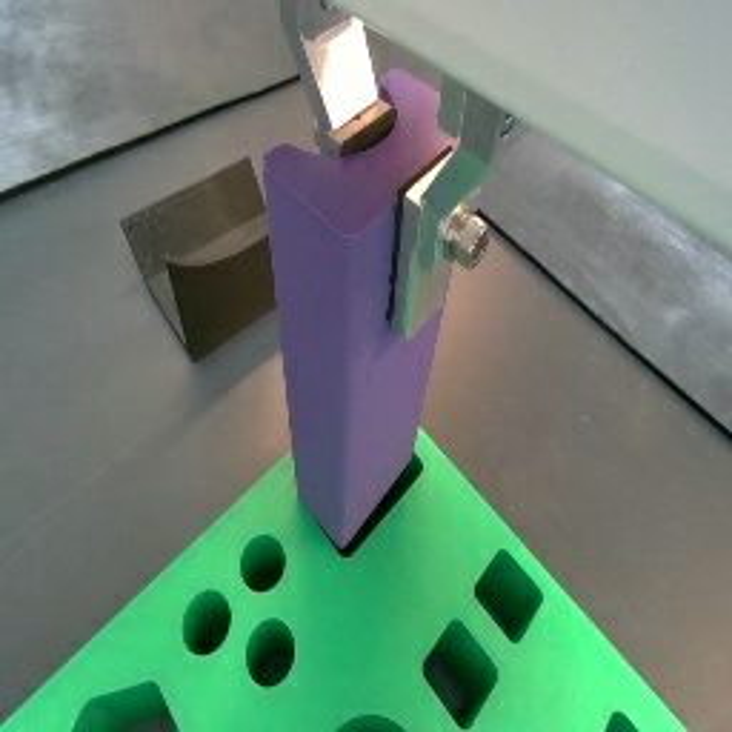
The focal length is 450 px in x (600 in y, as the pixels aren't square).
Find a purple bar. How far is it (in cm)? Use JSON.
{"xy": [355, 390], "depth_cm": 15.3}
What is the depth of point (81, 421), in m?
0.304
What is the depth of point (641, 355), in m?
0.367
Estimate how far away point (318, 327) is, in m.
0.142
